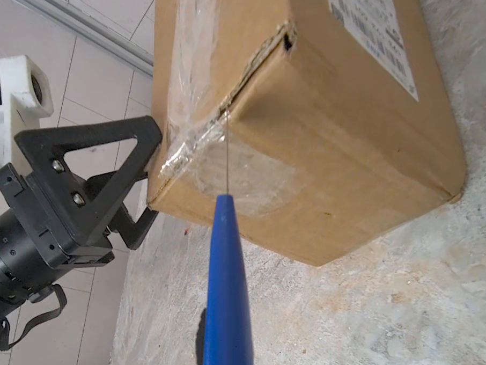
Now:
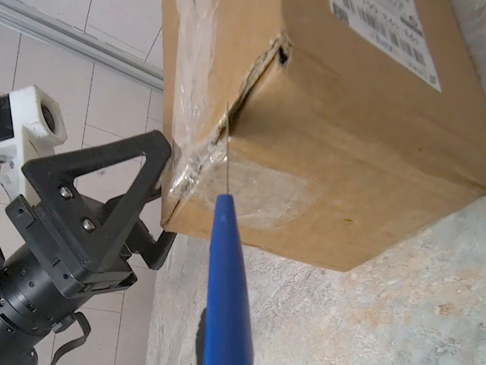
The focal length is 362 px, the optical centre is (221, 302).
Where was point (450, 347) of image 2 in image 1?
[398, 332]
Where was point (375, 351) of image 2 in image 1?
[334, 335]
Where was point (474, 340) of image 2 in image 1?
[418, 325]
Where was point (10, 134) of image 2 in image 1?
out of view
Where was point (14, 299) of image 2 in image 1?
out of view
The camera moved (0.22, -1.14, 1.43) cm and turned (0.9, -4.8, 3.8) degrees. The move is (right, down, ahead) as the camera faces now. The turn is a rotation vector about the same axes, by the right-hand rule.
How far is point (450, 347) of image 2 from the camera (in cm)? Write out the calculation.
Match in image 1: (398, 332)
Lens distortion: small
With the camera's turn undone = (398, 332) rotated by (-0.9, 4.8, -3.8) degrees = (439, 326)
Disparity in y = 326 - 347 = -21 px
Pixels from centre = 326 - 302 = 24 px
Depth = (focal length * move down - pixels from centre * move ahead) / disparity = (362 * (-1.14) - 24 * 1.43) / (-21) = (-412.68 - 34.32) / (-21) = -447 / (-21) = 21.3 cm
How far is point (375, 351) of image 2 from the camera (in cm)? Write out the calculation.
Match in image 1: (334, 335)
Lens distortion: small
With the camera's turn undone = (334, 335) rotated by (-0.9, 4.8, -3.8) degrees = (371, 333)
Disparity in y = 333 - 351 = -18 px
Pixels from centre = 333 - 302 = 31 px
Depth = (focal length * move down - pixels from centre * move ahead) / disparity = (362 * (-1.14) - 31 * 1.43) / (-18) = (-412.68 - 44.33) / (-18) = -457.01 / (-18) = 25.4 cm
